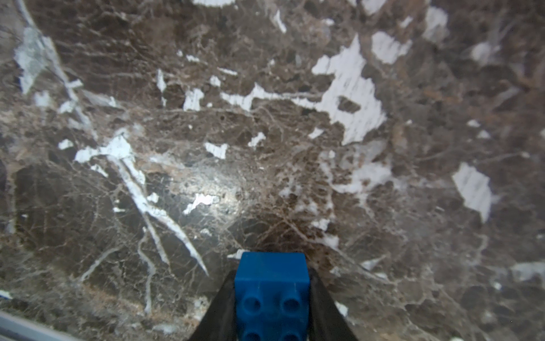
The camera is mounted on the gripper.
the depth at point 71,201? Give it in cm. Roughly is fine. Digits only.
10
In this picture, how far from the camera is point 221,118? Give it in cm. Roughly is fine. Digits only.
9
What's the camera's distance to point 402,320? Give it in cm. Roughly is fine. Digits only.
10
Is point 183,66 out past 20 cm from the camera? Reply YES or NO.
NO.
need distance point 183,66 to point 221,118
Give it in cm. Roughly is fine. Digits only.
3
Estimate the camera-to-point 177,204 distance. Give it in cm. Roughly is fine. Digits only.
10
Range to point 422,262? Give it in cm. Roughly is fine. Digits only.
9
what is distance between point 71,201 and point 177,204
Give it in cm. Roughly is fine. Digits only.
6
